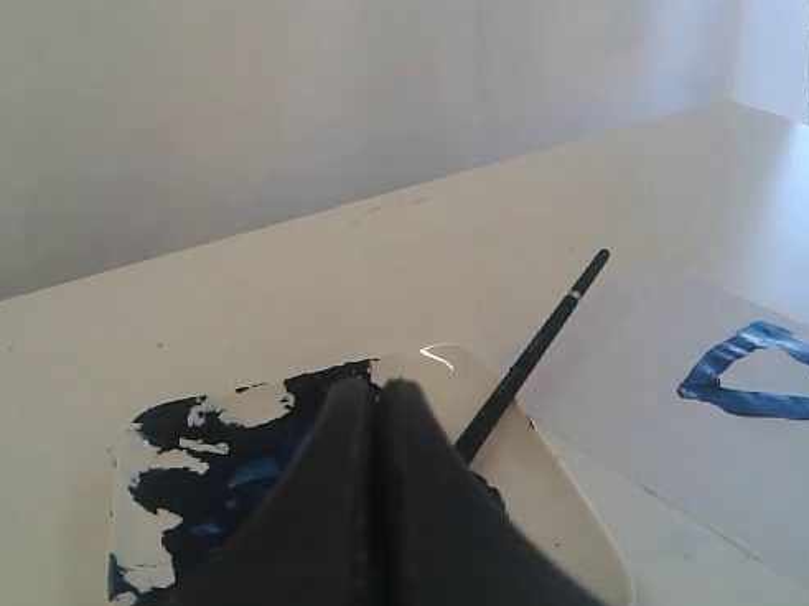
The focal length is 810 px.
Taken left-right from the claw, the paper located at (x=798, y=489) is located 21.9cm to the right.
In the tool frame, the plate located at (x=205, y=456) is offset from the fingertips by 9.5cm to the left, 22.0cm down and 29.3cm forward.
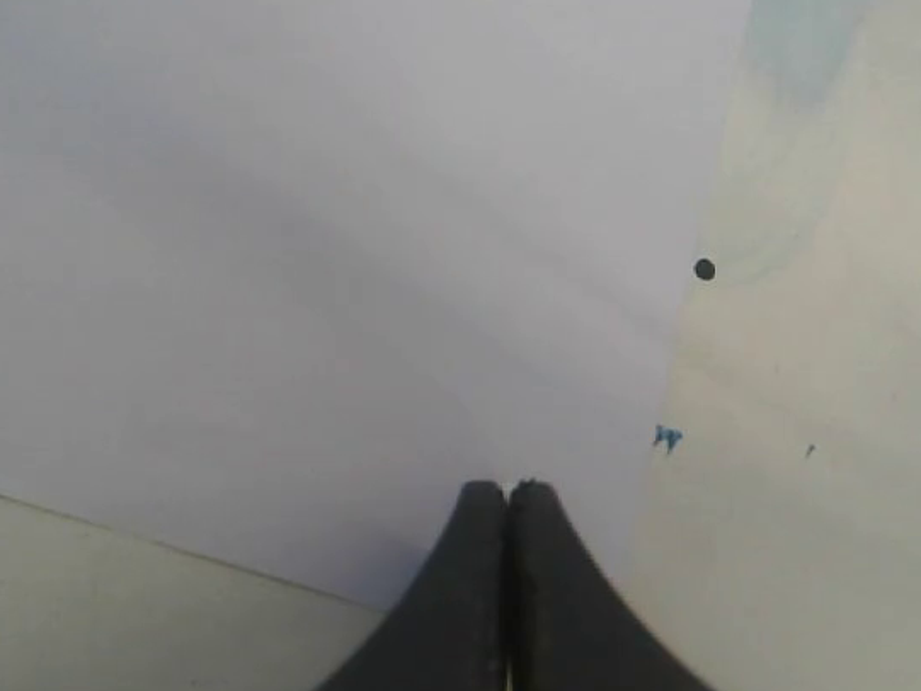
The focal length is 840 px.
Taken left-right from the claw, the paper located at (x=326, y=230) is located 2.8cm to the left.
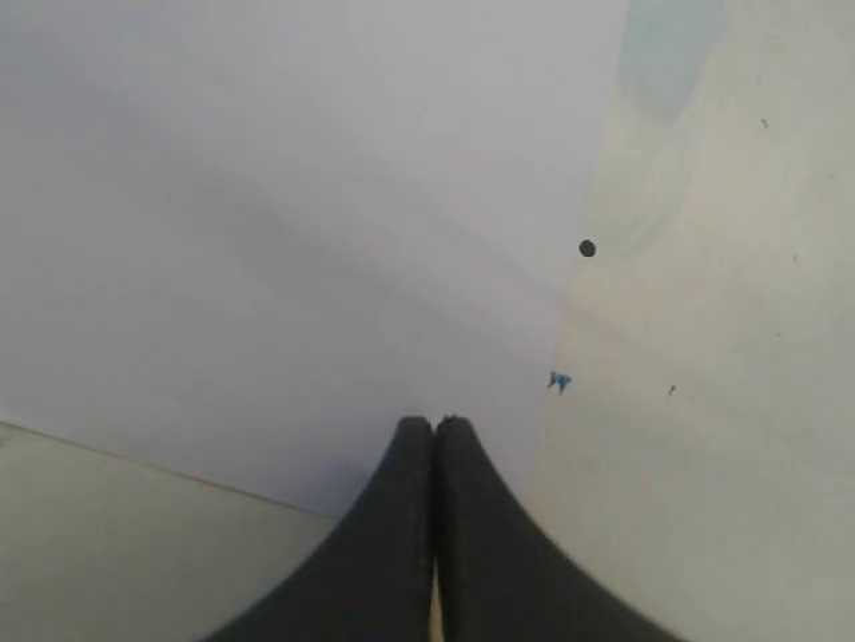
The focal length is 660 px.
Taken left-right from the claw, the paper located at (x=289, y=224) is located 2.9cm to the left.
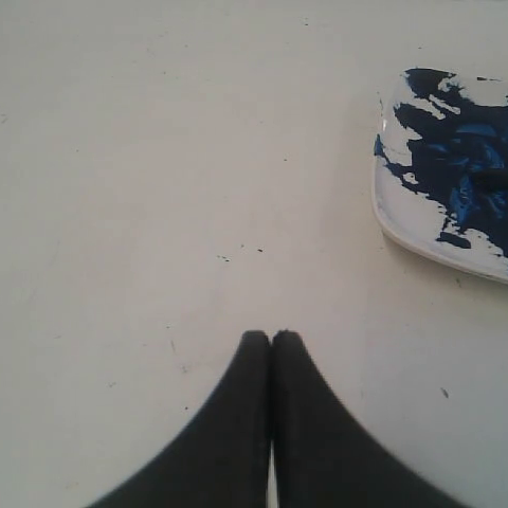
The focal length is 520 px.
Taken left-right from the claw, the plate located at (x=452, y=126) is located 14.7cm to the right.
